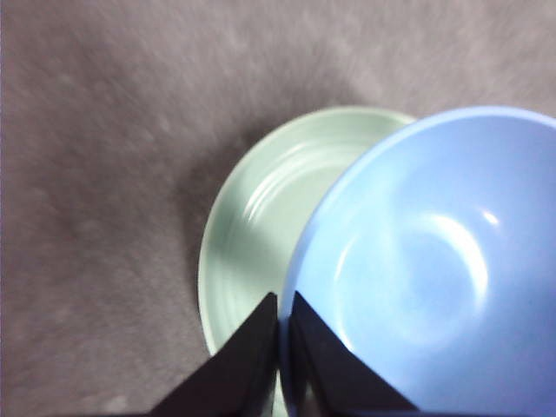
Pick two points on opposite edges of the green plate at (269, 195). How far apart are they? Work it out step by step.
True span: about 14.8 cm
Opposite edges: (200, 311), (350, 107)
Span in pixels = sqrt((350 - 200)^2 + (311 - 107)^2) = 253 px
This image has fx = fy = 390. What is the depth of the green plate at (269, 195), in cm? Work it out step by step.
Distance from the camera = focal length * true span / span in pixels = 390 * 14.8 / 253 = 22.8 cm
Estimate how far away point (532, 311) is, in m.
0.162
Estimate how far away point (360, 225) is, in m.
0.152
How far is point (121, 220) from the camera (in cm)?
21.6
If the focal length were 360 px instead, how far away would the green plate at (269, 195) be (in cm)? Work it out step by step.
Distance from the camera = focal length * true span / span in pixels = 360 * 14.8 / 253 = 21.1 cm
